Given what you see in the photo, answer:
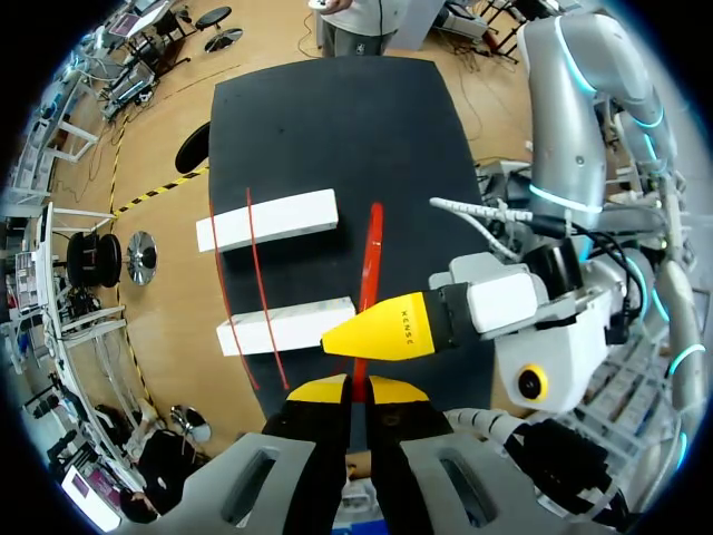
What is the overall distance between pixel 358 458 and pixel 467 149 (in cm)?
196.1

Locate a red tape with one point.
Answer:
(370,252)

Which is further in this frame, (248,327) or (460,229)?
(460,229)

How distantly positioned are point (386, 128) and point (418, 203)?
0.213 metres

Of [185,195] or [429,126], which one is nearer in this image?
[429,126]

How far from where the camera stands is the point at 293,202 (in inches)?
15.62

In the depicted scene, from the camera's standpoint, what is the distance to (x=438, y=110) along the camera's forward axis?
52.5 centimetres

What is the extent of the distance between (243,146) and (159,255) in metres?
1.253

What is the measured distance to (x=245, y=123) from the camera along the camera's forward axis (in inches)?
18.18

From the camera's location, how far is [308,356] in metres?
0.539

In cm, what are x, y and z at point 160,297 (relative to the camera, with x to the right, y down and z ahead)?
(-135.3, 14.5, 115.7)

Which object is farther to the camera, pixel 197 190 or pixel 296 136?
pixel 197 190

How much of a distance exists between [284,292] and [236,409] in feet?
4.510

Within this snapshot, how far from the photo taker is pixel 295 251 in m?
0.512

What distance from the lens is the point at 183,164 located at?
0.583 m

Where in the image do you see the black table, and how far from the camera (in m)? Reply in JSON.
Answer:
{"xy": [334, 123], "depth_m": 0.494}

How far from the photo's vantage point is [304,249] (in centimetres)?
51.4

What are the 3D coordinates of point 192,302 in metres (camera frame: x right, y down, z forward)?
(-1.061, 0.169, 1.192)

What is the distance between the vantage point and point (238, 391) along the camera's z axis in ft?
4.185
